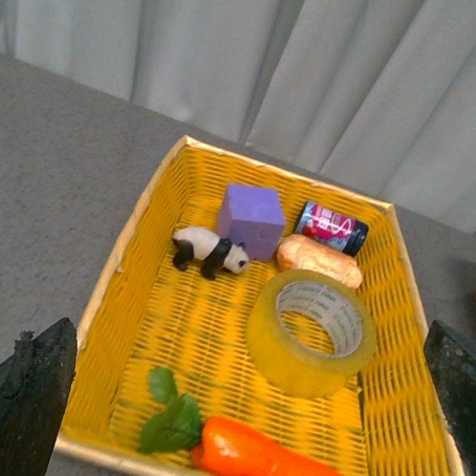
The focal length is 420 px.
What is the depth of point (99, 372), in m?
0.298
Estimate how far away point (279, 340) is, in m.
0.345
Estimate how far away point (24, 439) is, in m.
0.076
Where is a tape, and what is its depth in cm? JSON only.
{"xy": [307, 372], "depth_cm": 34.1}
